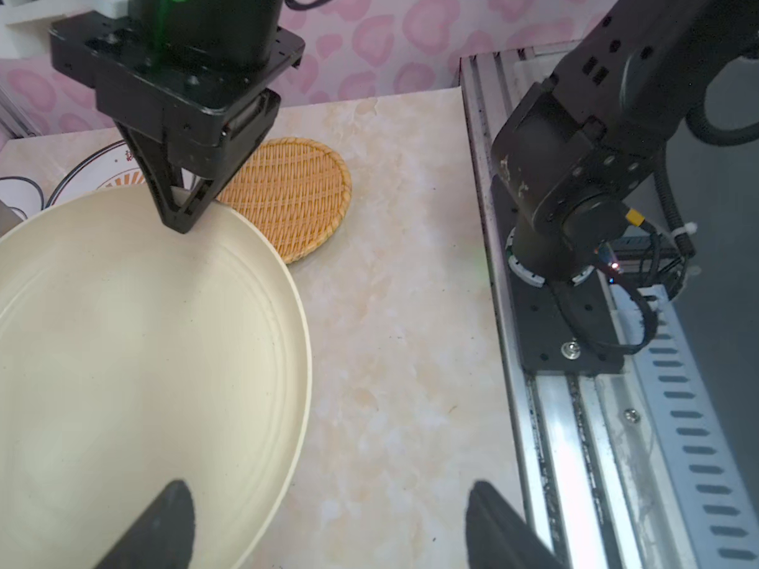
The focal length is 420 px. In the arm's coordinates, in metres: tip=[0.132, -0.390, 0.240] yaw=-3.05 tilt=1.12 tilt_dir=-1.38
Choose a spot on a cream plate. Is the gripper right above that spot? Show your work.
Cream plate: pixel (110, 361)
Where the gripper would land: (390, 568)
Error right in the image: about -0.127 m
Error up in the image: about 0.080 m
Image right, in the arm's axes = (cos(yaw), sin(yaw)) = (cos(-3.05), sin(-3.05)) = (-0.996, -0.091)
Image up, in the arm's axes = (-sin(yaw), cos(yaw)) = (0.091, -0.996)
Move = error right * image right + error up * image up = -0.127 * (-0.996, -0.091) + 0.080 * (0.091, -0.996) = (0.134, -0.068) m
Goal = tip + move = (0.132, -0.390) + (0.134, -0.068) = (0.266, -0.458) m
Length of the move = sqrt(0.134^2 + (-0.068)^2) = 0.150 m
Lined up (within 0.02 m)? 0.150 >= 0.02, so no
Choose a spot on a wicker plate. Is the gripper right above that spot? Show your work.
Wicker plate: pixel (288, 191)
Where the gripper would land: (390, 568)
Error right in the image: about -0.080 m
Error up in the image: about 0.335 m
Image right, in the arm's axes = (cos(yaw), sin(yaw)) = (cos(-3.05), sin(-3.05)) = (-0.996, -0.091)
Image up, in the arm's axes = (-sin(yaw), cos(yaw)) = (0.091, -0.996)
Move = error right * image right + error up * image up = -0.080 * (-0.996, -0.091) + 0.335 * (0.091, -0.996) = (0.110, -0.326) m
Goal = tip + move = (0.132, -0.390) + (0.110, -0.326) = (0.242, -0.716) m
Length of the move = sqrt(0.110^2 + (-0.326)^2) = 0.344 m
Lined up (within 0.02 m)? 0.344 >= 0.02, so no
